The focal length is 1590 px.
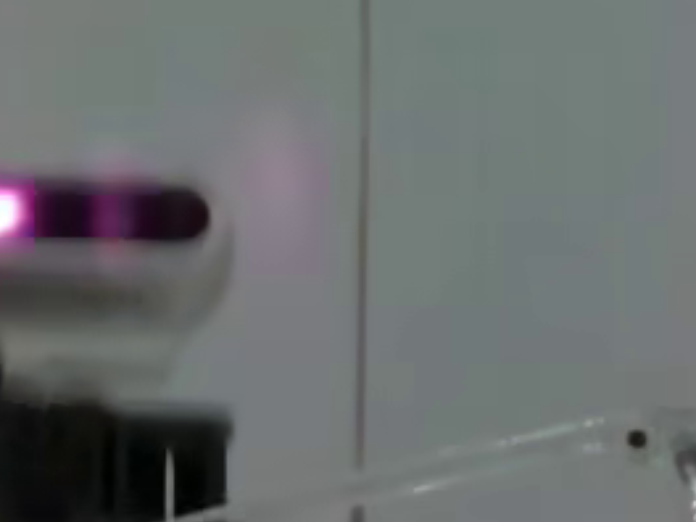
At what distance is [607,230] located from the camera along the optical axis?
806 millimetres

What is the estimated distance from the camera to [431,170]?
803mm

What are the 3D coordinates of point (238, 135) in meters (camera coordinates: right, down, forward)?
(-0.055, -0.063, 0.800)

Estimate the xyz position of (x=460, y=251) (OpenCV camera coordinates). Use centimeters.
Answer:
(5.6, -0.5, 80.4)

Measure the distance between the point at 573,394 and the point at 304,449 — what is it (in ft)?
0.450

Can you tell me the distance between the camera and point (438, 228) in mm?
803

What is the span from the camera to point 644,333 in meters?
0.806

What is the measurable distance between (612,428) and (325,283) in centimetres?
16.0

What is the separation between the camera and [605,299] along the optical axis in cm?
80.6

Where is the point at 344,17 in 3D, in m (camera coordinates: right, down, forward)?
(-0.002, -0.124, 0.801)

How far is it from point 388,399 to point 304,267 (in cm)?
7.8

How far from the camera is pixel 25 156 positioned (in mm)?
795

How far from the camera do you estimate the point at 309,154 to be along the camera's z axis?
801mm

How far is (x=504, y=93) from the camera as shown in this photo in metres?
0.804

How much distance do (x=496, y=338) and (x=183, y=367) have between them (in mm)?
157

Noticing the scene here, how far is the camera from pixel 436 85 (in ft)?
2.635

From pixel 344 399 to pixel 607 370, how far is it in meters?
0.133

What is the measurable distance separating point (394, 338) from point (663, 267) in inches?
5.53
